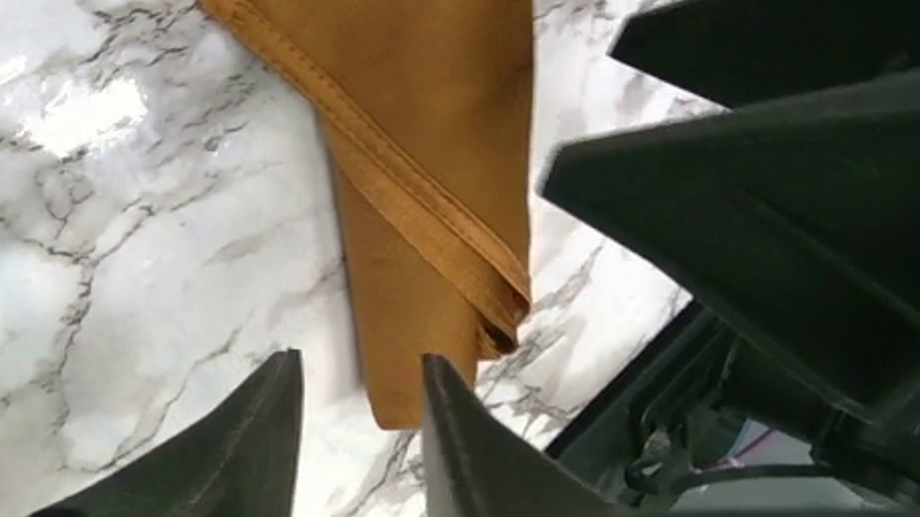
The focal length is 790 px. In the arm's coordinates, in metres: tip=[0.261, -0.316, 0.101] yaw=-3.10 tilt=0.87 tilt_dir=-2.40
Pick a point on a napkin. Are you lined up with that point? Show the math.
Napkin: pixel (418, 41)
Spot straight below the gripper: (154, 260)
Error right in the image: about 0.063 m
Error up in the image: about 0.053 m
Image right, in the arm's axes = (cos(yaw), sin(yaw)) = (cos(-3.10), sin(-3.10)) = (-0.999, -0.042)
Image up, in the arm's axes = (-sin(yaw), cos(yaw)) = (0.042, -0.999)
Move = error right * image right + error up * image up = 0.063 * (-0.999, -0.042) + 0.053 * (0.042, -0.999) = (-0.061, -0.056) m
New position = tip + move = (0.261, -0.316) + (-0.061, -0.056) = (0.200, -0.372) m
Distance to move = sqrt((-0.061)^2 + (-0.056)^2) = 0.083 m
Lined up (within 0.02 m)? 0.083 >= 0.02, so no
